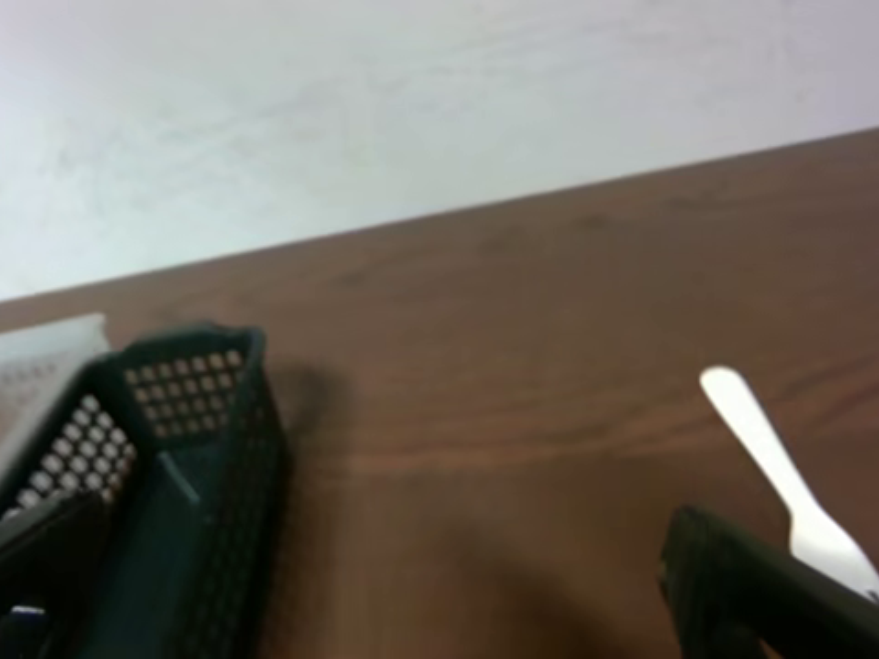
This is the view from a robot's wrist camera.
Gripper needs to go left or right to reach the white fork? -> right
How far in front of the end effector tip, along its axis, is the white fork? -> approx. 0.119 m
